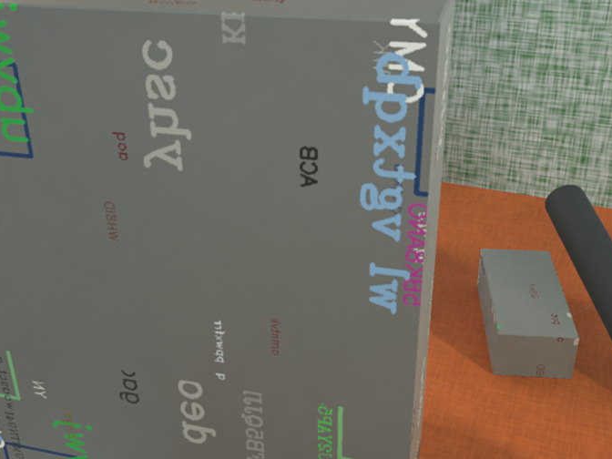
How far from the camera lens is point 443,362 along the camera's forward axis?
0.534 m

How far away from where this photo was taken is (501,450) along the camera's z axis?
46.2 centimetres

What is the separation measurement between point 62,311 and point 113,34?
122 millimetres

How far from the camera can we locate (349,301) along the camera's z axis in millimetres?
286

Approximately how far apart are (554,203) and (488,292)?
13.7cm

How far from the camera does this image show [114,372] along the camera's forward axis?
0.332m

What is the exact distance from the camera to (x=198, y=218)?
285mm

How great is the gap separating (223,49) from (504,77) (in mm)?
508

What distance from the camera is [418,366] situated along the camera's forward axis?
0.305 m

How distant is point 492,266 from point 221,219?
33.7 cm

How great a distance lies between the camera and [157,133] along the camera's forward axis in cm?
27.3

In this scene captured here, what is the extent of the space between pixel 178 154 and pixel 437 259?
0.409 m

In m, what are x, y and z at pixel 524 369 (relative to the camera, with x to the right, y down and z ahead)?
(0.139, 0.089, 0.516)

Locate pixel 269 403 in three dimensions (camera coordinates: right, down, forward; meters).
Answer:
(-0.015, 0.070, 0.318)

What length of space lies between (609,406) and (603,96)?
0.300m

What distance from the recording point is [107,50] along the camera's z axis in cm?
26.3

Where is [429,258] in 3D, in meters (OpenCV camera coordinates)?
(0.046, 0.011, 0.298)

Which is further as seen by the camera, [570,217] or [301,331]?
[570,217]

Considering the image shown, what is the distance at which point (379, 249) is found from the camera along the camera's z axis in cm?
27.3
